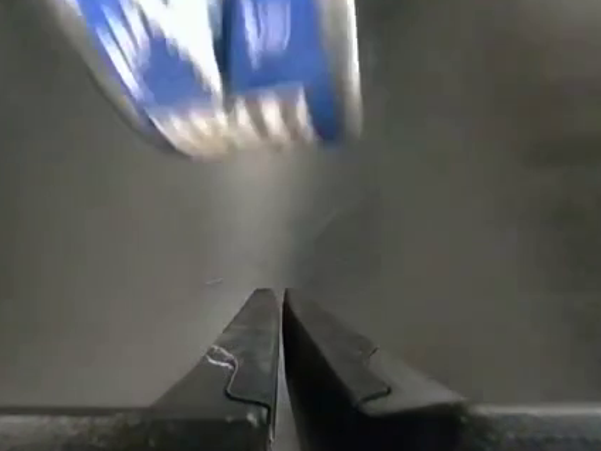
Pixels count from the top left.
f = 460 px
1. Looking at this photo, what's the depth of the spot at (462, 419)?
Its depth is about 3.8 cm.
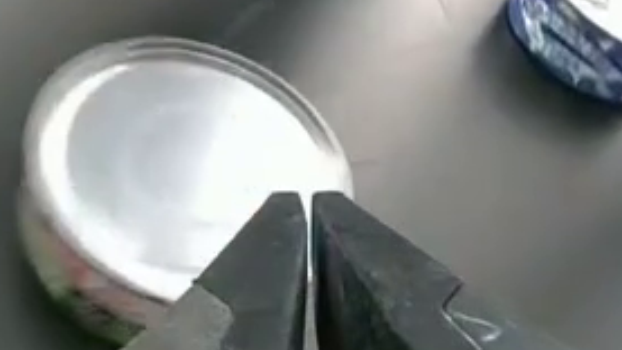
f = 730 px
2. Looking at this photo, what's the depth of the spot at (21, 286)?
Its depth is about 18.7 cm.
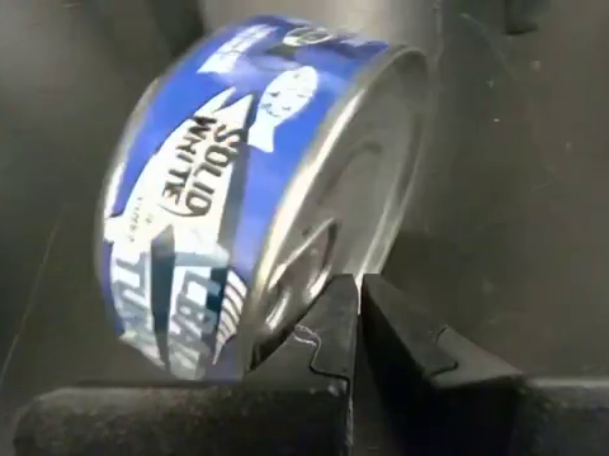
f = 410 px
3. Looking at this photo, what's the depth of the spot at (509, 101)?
Its depth is about 14.9 cm.
